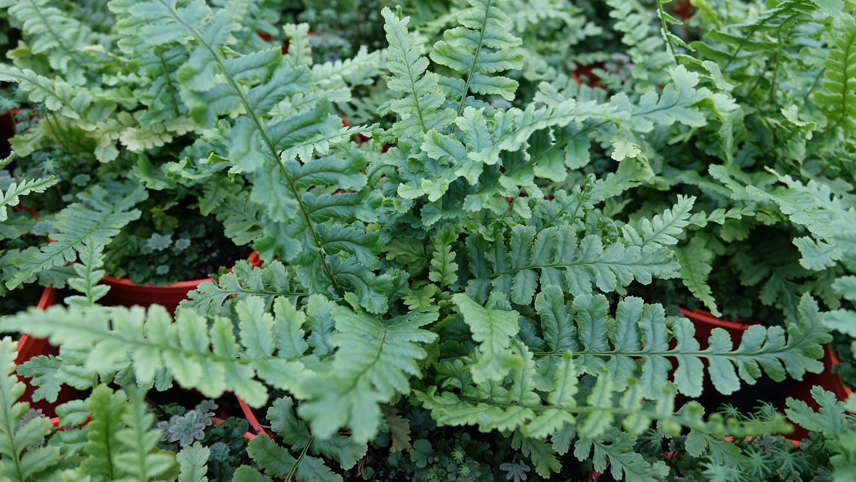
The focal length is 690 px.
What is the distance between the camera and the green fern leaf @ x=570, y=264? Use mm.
431 millimetres
